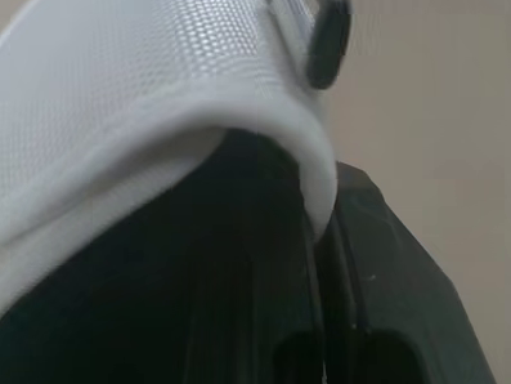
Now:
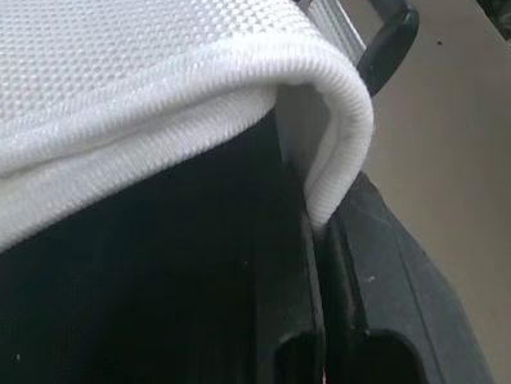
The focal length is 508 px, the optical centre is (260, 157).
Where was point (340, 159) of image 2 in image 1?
moved
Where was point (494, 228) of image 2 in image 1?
out of view
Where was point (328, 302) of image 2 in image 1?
on the gripper
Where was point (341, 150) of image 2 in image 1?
moved
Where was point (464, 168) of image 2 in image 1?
out of view
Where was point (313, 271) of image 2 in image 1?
on the gripper
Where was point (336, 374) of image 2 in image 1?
on the gripper
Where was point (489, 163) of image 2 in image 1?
out of view
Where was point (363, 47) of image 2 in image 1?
on the gripper
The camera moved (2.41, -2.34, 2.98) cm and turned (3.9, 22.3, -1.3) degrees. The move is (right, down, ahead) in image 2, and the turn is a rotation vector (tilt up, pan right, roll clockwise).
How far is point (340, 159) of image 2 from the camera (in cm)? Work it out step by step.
Same point in image 1: it moved, so can't triangulate
Estimated depth ≈ 6.9 cm
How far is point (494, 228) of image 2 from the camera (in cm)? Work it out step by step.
Same point in image 1: out of view, so can't triangulate
Estimated depth ≈ 14.7 cm
